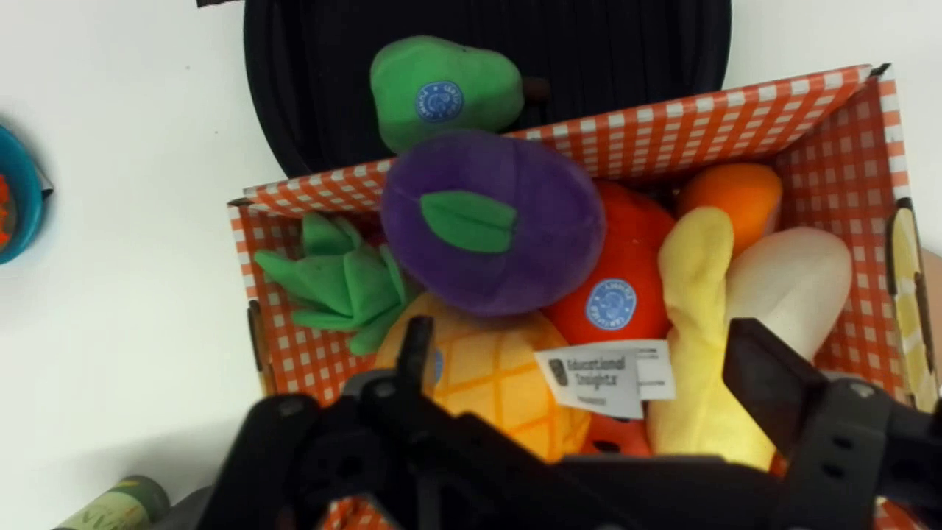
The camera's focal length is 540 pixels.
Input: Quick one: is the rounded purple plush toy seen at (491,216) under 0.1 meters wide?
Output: yes
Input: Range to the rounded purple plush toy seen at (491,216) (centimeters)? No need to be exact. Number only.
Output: 17
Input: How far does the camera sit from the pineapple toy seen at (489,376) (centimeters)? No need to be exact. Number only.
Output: 20
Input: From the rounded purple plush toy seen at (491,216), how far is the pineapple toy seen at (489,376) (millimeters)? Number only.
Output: 62
